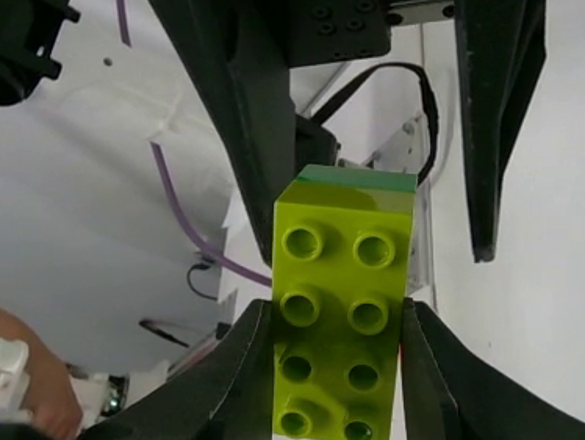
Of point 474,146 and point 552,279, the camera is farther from point 552,279.
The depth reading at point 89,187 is 132 cm.
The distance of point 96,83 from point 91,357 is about 186 cm.
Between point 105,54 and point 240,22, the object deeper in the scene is point 105,54.
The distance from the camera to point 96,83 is 47 cm.
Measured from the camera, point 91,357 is 215 cm away.
